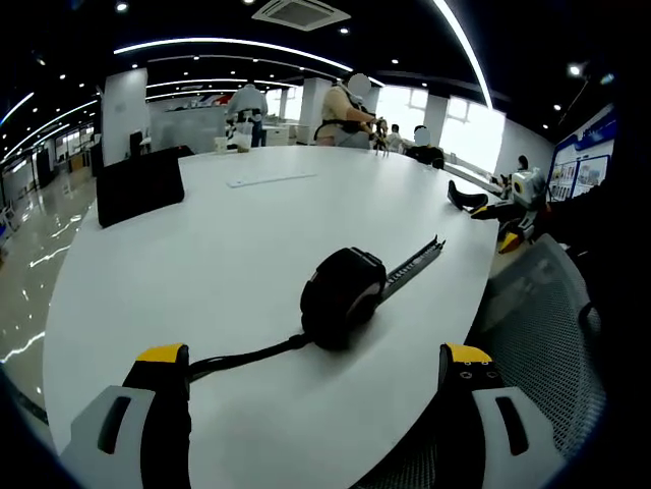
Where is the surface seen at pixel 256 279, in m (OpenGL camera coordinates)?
(-0.081, -0.042, -0.268)

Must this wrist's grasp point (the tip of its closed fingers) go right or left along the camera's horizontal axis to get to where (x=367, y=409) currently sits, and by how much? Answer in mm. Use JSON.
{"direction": "right", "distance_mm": 39}

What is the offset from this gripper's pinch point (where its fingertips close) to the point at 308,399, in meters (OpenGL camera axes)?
(-0.013, -0.073, -0.037)

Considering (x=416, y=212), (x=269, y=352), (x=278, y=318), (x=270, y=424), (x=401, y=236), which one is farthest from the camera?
(x=416, y=212)

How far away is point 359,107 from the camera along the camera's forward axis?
147.1 cm

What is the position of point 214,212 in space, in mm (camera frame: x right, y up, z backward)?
(-217, 71, -402)

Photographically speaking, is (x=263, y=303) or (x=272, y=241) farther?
(x=272, y=241)

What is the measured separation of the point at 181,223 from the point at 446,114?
562.7 cm

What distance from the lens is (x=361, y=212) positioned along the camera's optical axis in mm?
492

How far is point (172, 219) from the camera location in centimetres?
36.0

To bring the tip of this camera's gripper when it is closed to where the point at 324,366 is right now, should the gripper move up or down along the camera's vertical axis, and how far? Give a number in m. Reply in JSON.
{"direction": "down", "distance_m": 0.054}

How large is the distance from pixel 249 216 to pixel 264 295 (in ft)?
0.69

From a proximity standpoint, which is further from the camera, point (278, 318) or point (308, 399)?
point (278, 318)

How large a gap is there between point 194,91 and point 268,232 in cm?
677.5

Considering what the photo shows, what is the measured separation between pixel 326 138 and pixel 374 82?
494.0cm

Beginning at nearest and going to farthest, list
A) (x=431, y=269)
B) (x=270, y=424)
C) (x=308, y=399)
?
1. (x=270, y=424)
2. (x=308, y=399)
3. (x=431, y=269)

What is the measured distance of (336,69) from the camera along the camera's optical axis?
165.06 inches

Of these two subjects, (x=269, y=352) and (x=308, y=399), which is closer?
(x=308, y=399)

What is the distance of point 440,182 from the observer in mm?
1057

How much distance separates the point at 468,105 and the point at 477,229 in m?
5.04

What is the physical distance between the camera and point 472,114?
324.3cm

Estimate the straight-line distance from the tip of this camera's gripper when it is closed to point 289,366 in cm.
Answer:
8.7

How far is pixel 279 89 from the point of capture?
5301 mm

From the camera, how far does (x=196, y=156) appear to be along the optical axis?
85.7 centimetres

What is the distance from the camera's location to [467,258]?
390mm

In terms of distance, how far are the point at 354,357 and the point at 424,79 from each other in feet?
19.30

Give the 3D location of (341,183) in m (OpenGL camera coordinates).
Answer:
(0.067, 0.201, -0.665)
